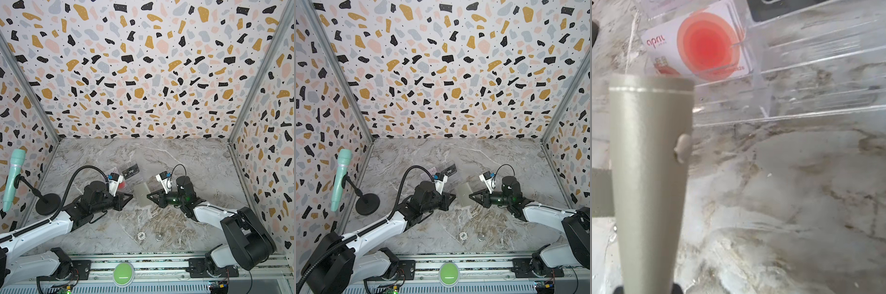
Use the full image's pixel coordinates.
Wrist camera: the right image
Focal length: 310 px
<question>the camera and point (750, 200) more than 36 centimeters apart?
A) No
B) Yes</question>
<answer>A)</answer>
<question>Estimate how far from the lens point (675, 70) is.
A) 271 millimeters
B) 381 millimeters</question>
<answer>A)</answer>
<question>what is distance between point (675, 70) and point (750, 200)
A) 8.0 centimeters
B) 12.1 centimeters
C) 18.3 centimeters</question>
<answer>B)</answer>
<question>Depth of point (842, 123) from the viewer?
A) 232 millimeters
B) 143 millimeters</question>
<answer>A)</answer>
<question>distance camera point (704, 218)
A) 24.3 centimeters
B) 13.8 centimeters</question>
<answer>A)</answer>
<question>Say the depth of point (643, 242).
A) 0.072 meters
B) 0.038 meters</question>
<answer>A)</answer>
